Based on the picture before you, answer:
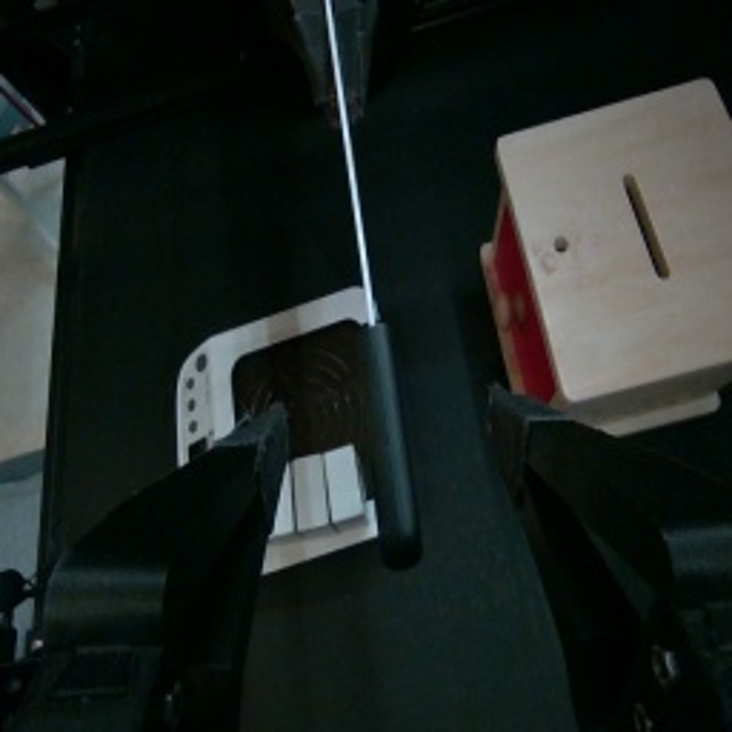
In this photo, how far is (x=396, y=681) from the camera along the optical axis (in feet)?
1.071

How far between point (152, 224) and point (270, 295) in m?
0.158

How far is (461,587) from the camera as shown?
0.341 meters

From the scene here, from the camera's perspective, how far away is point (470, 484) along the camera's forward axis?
0.365 meters

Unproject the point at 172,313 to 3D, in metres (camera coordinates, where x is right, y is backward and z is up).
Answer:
(-0.194, -0.445, 0.038)

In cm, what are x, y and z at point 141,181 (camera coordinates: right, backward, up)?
(-25.7, -50.5, 15.5)

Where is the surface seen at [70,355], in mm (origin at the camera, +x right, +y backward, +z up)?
(-297, -443, 6)

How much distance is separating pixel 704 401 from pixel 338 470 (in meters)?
0.283

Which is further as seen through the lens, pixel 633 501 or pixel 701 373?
pixel 701 373

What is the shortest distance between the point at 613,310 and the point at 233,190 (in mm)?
384

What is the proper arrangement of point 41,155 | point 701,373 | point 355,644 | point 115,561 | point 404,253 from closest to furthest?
point 115,561, point 701,373, point 355,644, point 404,253, point 41,155

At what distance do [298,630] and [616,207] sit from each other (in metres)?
0.319

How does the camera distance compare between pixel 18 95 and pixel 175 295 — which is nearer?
pixel 175 295

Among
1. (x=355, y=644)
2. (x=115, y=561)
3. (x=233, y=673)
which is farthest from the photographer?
(x=355, y=644)

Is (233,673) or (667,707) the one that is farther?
(233,673)

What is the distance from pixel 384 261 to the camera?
43.8 centimetres

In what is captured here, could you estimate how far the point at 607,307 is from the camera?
271mm

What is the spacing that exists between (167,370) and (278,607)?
19.9 centimetres

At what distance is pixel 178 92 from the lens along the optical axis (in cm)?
53.0

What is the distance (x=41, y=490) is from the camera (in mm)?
405

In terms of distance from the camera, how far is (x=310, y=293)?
434 mm

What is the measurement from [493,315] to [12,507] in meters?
0.465

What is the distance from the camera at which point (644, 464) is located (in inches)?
3.63
